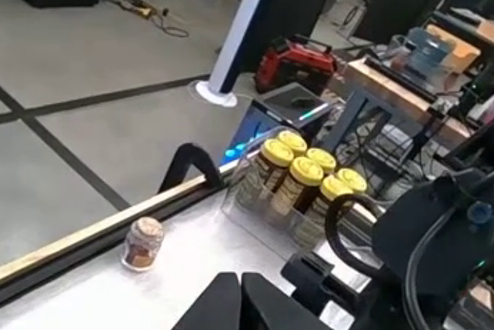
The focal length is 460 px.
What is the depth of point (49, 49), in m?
2.82
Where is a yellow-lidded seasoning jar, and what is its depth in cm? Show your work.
Location: (297, 192)
Edge pixels: (277, 223), (313, 162)
Apparent size = √((313 - 277)² + (223 - 162)²) = 71 px
Physical size ≈ 10.6 cm
Depth = focal length · physical size / apparent size = 460 · 10.6 / 71 = 68.7 cm
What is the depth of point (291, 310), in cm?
8.2
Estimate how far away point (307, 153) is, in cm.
70.7
